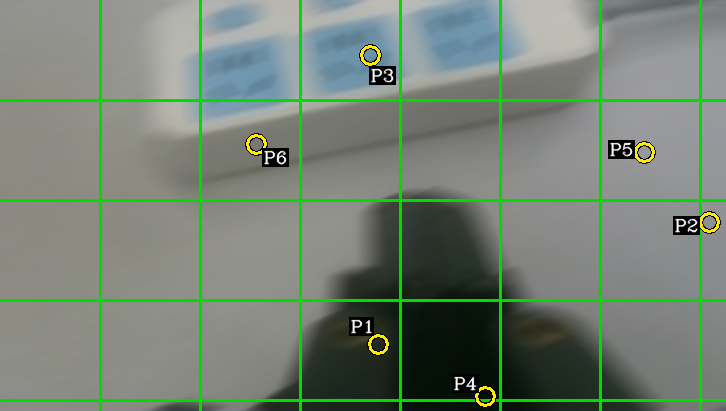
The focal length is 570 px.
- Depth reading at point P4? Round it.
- 8cm
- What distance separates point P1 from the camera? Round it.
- 7cm
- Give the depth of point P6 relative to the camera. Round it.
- 20cm
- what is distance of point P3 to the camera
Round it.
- 21cm
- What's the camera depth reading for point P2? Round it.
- 20cm
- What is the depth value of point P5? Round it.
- 22cm
